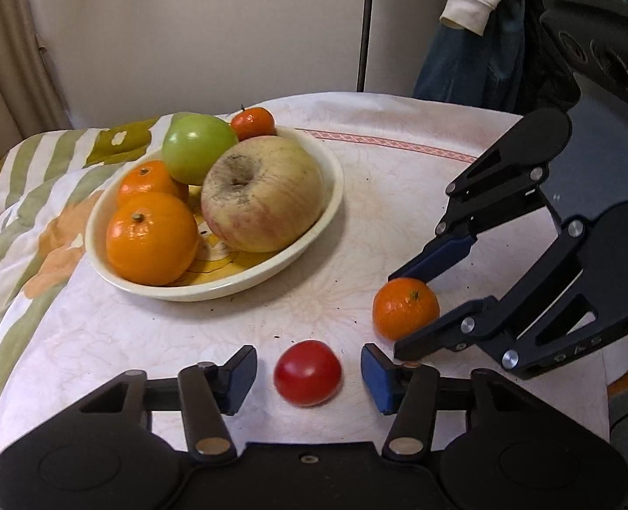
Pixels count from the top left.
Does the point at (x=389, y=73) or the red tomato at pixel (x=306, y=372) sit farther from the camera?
It would be the point at (x=389, y=73).
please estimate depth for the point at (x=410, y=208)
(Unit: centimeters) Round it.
The depth is 25 centimeters.
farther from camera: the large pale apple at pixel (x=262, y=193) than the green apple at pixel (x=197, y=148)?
no
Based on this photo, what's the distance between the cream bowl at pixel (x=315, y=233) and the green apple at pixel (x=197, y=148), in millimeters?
Just about 97 millimeters.
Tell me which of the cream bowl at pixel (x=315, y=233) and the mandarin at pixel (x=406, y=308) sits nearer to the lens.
The mandarin is closer.
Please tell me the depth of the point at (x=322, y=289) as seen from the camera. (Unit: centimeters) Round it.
Approximately 20 centimeters.
